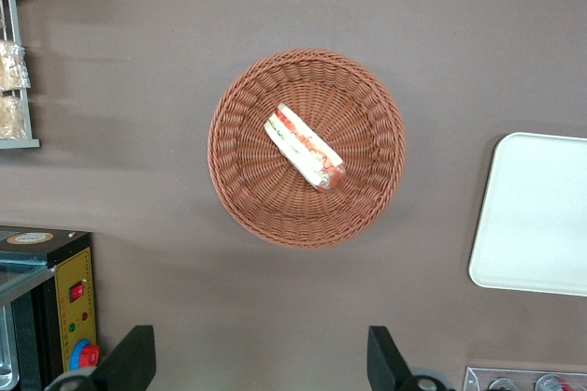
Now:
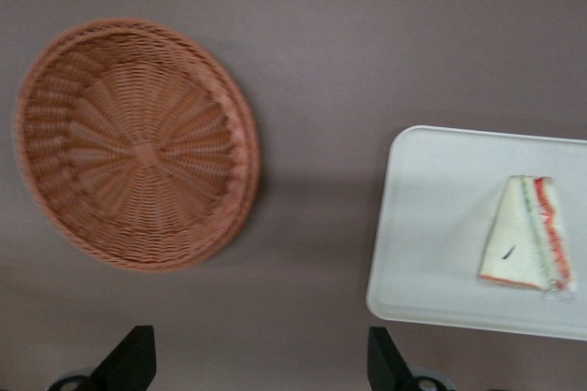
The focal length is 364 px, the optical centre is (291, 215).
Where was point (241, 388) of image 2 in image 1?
[356, 351]
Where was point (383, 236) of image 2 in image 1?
[484, 219]
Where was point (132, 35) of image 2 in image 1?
[316, 61]
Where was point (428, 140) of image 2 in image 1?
[524, 144]
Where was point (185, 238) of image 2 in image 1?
[330, 221]
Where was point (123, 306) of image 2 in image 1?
[262, 282]
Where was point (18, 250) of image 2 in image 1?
[176, 234]
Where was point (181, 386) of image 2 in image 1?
[304, 351]
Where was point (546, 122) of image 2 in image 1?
out of view
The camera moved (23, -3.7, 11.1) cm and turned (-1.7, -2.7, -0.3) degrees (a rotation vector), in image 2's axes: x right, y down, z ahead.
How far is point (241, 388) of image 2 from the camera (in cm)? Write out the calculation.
Match in image 1: (356, 351)
Lens distortion: small
Without the rotation = (356, 351) rotated by (1.7, 2.7, 0.3) degrees = (372, 340)
Parallax in x = 372 - 241 = 131 px
Pixels from centre = 372 - 291 = 81 px
Depth = (focal length · move right - pixels from centre · move ahead) / parallax = (364 · 23 - 81 · 11.1) / 131 = (8372 - 899.1) / 131 = 7472.9 / 131 = 57.0 cm
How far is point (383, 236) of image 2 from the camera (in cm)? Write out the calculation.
Match in image 1: (484, 219)
Lens distortion: small
Without the rotation = (484, 219) rotated by (1.7, 2.7, 0.3) degrees = (507, 209)
Parallax in x = 507 - 383 = 124 px
Pixels from centre = 507 - 291 = 216 px
Depth = (focal length · move right - pixels from centre · move ahead) / parallax = (364 · 23 - 216 · 11.1) / 124 = (8372 - 2397.6) / 124 = 5974.4 / 124 = 48.2 cm
